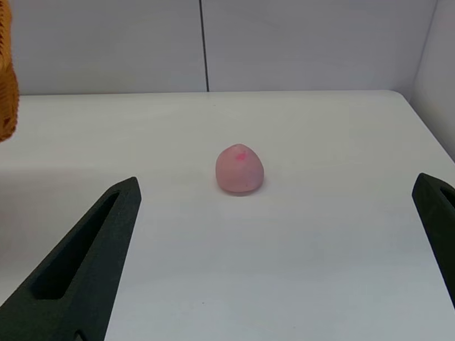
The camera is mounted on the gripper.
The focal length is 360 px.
Edge to edge, the peach spans 6 cm.
The range from the camera to the peach is 40 cm.
